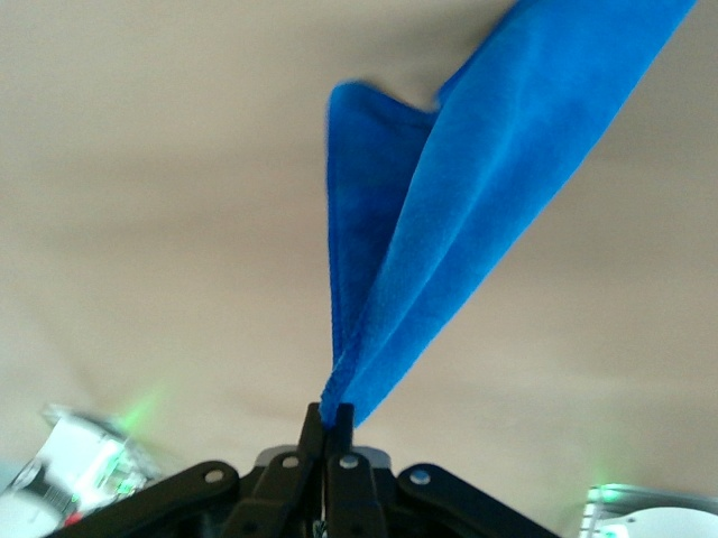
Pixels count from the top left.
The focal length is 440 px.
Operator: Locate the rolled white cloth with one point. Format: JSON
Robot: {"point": null}
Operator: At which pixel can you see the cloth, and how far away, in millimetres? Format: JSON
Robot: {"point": [449, 223], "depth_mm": 218}
